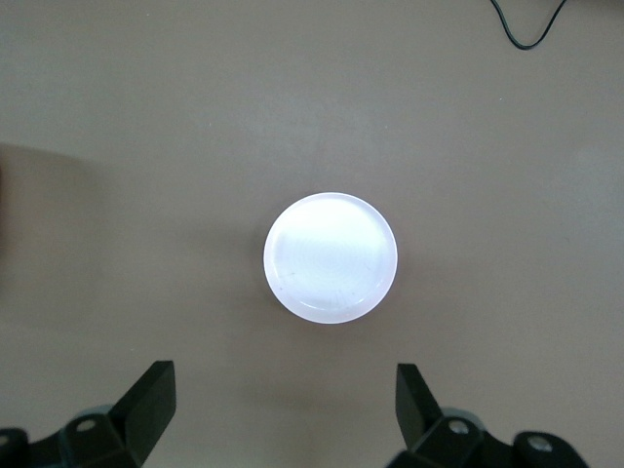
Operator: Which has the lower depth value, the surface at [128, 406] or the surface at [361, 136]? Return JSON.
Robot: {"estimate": "surface at [128, 406]"}
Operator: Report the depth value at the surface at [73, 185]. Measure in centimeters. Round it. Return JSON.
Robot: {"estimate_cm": 53}
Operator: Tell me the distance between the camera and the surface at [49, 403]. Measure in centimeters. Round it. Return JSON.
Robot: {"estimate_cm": 57}
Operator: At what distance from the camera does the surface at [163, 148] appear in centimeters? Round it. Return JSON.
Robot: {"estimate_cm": 52}
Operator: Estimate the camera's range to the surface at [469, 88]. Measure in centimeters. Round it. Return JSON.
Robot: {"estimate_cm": 51}
